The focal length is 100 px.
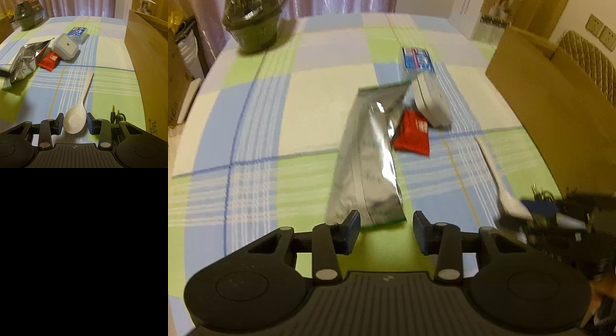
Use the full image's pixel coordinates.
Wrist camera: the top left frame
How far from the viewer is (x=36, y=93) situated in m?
0.21

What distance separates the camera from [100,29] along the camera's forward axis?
1.303ft

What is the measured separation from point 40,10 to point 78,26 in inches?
10.46

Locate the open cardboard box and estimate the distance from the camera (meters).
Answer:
[158, 77], 0.135 meters

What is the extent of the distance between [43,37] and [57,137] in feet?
1.22

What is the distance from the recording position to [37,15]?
43.4 centimetres

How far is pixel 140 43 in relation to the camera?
19.7 centimetres

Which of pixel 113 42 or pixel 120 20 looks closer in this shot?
pixel 113 42

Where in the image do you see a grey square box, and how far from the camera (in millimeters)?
(66,46), 247 millimeters

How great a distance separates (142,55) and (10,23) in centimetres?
149.1

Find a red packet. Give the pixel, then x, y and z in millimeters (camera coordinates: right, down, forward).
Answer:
[49,61], at (-88, -58, 249)

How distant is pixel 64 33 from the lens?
10.14 inches

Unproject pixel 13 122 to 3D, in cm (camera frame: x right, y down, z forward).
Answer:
(-14.3, 7.6, 16.3)

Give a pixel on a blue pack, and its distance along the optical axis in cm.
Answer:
(77,32), 31.4 cm

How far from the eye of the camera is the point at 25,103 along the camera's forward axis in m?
0.19

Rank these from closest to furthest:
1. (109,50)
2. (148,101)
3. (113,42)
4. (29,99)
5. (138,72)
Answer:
(148,101)
(29,99)
(138,72)
(109,50)
(113,42)

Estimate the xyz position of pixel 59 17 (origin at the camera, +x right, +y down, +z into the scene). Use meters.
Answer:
(-0.142, -0.422, 0.539)

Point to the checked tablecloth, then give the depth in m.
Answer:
(109, 50), 0.298 m

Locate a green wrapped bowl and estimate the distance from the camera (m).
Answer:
[28,15], 0.375 m

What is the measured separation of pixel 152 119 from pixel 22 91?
0.896ft

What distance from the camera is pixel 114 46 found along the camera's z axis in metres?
0.31

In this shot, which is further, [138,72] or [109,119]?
[138,72]

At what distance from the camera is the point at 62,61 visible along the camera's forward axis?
26.8 cm
